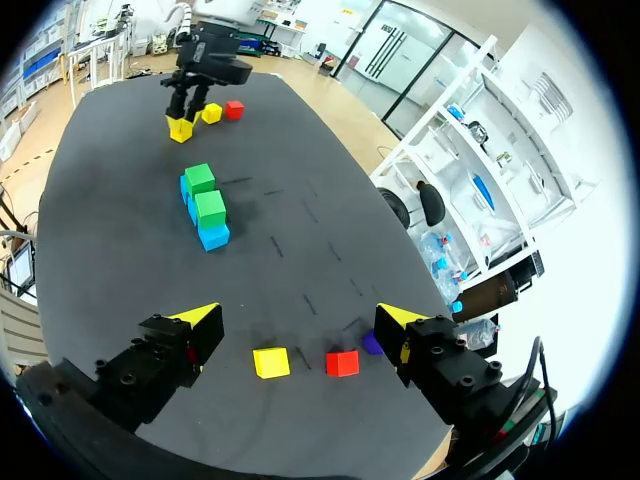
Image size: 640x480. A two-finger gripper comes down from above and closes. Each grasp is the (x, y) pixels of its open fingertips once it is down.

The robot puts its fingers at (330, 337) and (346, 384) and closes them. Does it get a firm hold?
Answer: Yes

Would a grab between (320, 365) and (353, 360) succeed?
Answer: Yes

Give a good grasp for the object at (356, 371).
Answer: [[324, 378], [349, 348]]

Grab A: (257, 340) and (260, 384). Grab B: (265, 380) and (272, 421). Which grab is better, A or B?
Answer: A

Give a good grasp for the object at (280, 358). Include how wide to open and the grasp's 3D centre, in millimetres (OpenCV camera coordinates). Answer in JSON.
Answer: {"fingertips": [[245, 363], [290, 358]], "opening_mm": 52, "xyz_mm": [-42, 142, 201]}

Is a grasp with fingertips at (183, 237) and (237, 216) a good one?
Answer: Yes

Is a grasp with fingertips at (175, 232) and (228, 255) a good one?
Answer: No

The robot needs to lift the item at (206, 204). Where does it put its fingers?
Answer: [[189, 230], [229, 215]]

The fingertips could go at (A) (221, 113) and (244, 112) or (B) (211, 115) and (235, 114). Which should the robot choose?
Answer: A

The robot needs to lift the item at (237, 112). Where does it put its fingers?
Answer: [[222, 114], [242, 111]]

